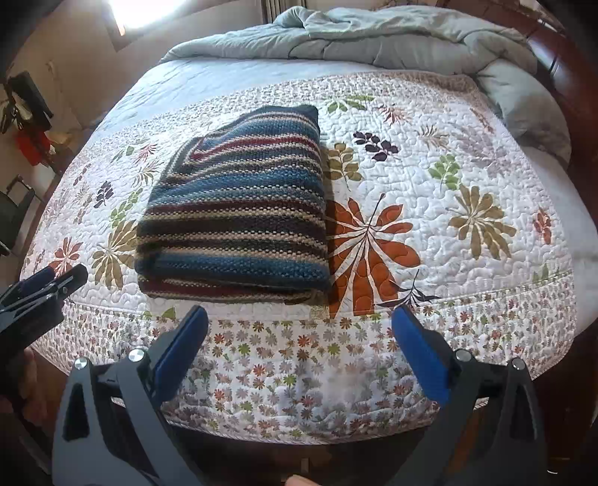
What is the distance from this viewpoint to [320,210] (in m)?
0.24

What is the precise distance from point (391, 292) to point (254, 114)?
1.010 ft

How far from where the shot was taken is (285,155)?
24.8cm

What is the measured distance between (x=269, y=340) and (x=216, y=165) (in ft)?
0.72

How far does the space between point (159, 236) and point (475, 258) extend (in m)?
0.41

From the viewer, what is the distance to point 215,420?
7.83 inches

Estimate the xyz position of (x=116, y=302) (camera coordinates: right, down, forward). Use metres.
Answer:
(-0.293, 0.090, 0.269)

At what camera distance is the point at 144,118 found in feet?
1.98

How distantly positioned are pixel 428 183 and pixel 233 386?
39.5 cm

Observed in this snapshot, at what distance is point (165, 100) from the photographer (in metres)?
0.66

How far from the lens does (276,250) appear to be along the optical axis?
21.5cm

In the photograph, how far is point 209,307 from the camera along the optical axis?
0.865 feet

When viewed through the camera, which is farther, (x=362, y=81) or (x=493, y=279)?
(x=362, y=81)

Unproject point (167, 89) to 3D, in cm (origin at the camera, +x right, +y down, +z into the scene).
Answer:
(-59.3, -69.1, 71.2)

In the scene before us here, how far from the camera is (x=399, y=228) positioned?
280 millimetres

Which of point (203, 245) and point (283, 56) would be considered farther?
point (283, 56)

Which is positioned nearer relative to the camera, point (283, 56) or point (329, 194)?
point (329, 194)

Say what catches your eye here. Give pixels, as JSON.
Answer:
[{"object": "dark wooden headboard", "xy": [568, 60]}]
